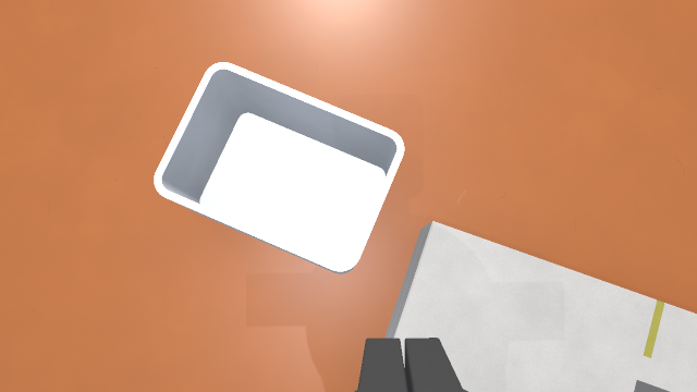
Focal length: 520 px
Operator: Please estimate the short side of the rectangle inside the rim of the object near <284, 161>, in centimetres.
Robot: About 7 centimeters
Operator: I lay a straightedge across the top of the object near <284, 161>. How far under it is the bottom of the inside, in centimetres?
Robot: About 7 centimeters
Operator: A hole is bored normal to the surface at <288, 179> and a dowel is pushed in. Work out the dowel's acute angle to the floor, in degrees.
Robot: About 90°
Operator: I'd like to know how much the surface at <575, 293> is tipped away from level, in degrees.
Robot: About 0°
